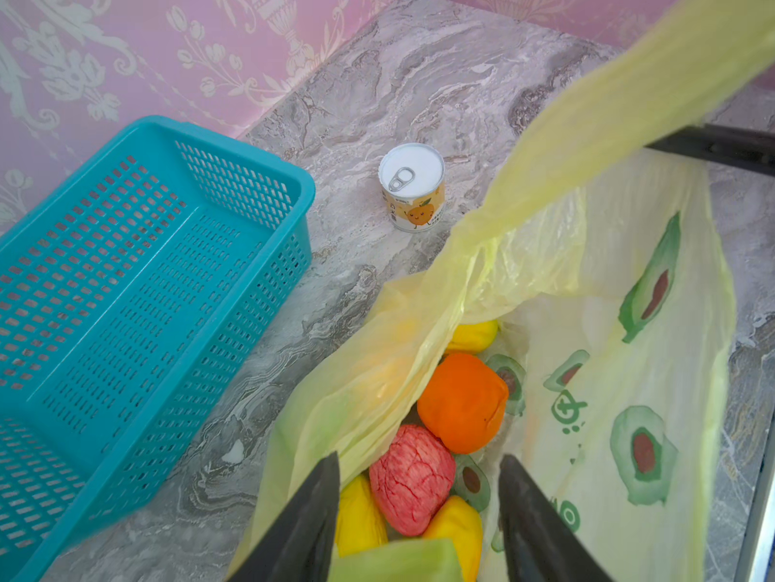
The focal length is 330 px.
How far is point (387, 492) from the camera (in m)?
0.24
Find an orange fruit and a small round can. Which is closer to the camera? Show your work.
Orange fruit: pixel (462, 403), depth ≈ 25.7 cm
Small round can: pixel (410, 174), depth ≈ 36.3 cm
Compare the depths: 25.7 < 36.3
Closer to the camera: orange fruit
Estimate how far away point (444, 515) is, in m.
0.24
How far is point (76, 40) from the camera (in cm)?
34.2
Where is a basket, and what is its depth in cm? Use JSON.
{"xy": [119, 304], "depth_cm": 39.1}
